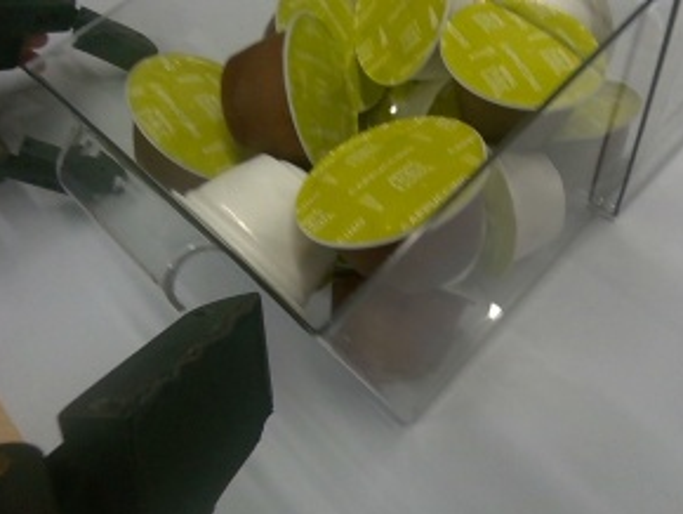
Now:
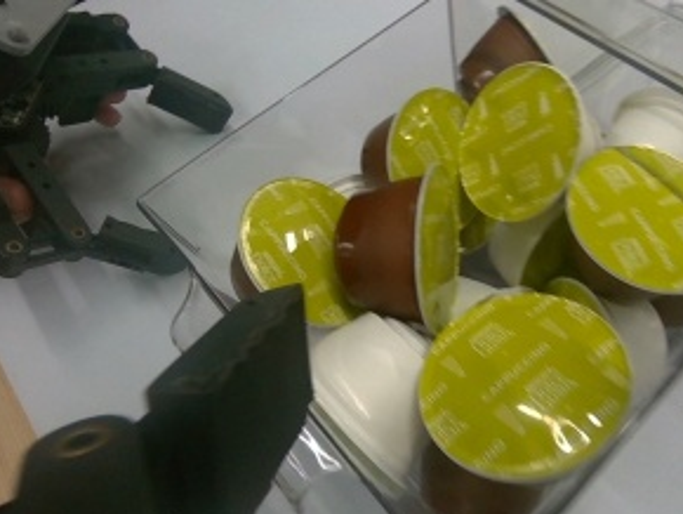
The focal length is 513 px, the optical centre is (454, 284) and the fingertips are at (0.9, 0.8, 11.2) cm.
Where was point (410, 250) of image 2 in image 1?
[282, 85]
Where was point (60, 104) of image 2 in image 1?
out of view
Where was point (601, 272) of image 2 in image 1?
[474, 100]
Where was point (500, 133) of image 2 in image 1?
[386, 4]
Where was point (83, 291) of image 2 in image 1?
[13, 224]
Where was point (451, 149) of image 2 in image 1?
[346, 32]
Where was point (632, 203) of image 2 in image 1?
[502, 39]
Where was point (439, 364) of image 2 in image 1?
[316, 180]
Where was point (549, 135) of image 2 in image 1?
out of view
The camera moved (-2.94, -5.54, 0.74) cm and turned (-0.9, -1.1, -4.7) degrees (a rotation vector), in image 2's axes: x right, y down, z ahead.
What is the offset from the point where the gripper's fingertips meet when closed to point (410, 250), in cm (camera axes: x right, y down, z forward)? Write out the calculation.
Same point in image 1: (282, 85)
Lens distortion: small
Without the rotation = (282, 85) rotated by (0.9, 1.1, 4.7) degrees = (309, 64)
Parallax in y = 64 - 250 = -186 px
Pixels from centre = 64 - 284 = -220 px
Depth = (focal length * move down - pixels from centre * move ahead) / parallax = (513 * (-5.54) - (-220) * 0.74) / (-186) = (-2842.02 - (-162.8)) / (-186) = -2679.22 / (-186) = 14.4 cm
Right of the camera = (x - centre x) * depth / focal length = (410 - 454) * 14.4 / 513 = -1.2 cm
Down from the camera = (y - centre y) * depth / focal length = (250 - 284) * 14.4 / 513 = -1.0 cm
From the fingertips = (right, down, depth) - fingertips = (-1.2, -1.0, 14.4) - (0.9, 0.8, 11.2) = (-2.1, -1.8, 3.2) cm
Would closing now pinch that exact spot? no
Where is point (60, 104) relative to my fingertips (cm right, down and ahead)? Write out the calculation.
Same point in image 1: out of view, so can't triangulate
Depth by eye: about 24.0 cm
Right of the camera: about -18.7 cm
Down from the camera: about -8.5 cm
From the fingertips = (right, down, depth) - fingertips = (-18.7, -8.5, 24.0) - (0.9, 0.8, 11.2) = (-19.6, -9.3, 12.8) cm
Would closing now pinch that exact spot? no
